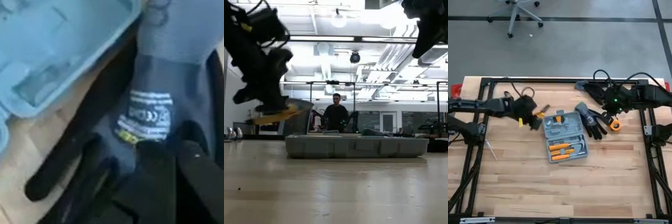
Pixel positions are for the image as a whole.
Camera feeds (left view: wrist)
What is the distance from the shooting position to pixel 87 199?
0.30 m

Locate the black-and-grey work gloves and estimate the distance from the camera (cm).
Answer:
(140,124), 30.3 cm

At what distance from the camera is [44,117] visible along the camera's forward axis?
12.80 inches

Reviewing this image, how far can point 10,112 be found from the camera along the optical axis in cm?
30.4

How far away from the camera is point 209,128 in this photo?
30.6 centimetres

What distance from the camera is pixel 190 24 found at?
293mm

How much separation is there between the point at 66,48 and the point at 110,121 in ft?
0.20

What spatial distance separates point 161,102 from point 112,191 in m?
0.07

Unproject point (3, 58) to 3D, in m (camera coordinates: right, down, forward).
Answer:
(-0.076, -0.038, 0.316)

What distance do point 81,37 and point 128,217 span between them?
264mm

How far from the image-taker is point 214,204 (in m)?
0.07

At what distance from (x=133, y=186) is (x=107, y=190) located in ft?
0.74

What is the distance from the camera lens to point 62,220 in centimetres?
30.2

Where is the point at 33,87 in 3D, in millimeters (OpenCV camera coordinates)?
(-54, -17, 312)

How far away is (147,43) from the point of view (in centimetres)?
29.8
